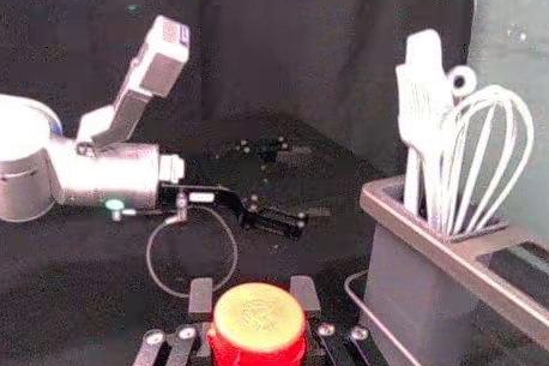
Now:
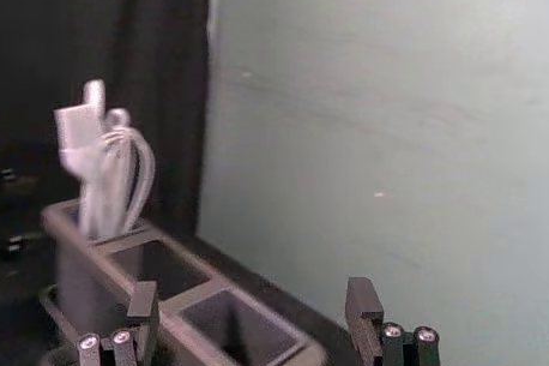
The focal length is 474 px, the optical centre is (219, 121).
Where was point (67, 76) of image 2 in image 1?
[303, 41]
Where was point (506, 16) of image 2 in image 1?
out of view
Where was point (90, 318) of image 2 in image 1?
[421, 327]
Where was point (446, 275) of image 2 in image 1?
out of view
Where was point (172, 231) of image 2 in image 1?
hidden
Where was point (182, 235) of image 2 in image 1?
hidden
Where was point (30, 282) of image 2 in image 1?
[299, 260]
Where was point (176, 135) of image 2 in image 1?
hidden
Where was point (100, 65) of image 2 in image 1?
[342, 29]
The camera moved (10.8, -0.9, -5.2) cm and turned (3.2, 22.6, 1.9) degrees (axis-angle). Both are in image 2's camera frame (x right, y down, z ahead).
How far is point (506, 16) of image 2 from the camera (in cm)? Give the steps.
In image 1: out of view, so can't triangulate
Estimated depth ≈ 63.4 cm
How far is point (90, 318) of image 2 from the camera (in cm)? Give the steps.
In image 1: (421, 327)
Lens distortion: small
Corrected for the turn = (421, 327) rotated by (-3.2, -22.6, -1.9) degrees = (232, 337)
Parallax in x = 232 - 90 = 142 px
Pixels from centre = 232 - 219 = 13 px
Depth = (focal length · move right - pixels from centre · move ahead) / parallax = (474 · 10.8 - 13 · (-5.2)) / 142 = (5119.2 - (-67.6)) / 142 = 5186.8 / 142 = 36.5 cm
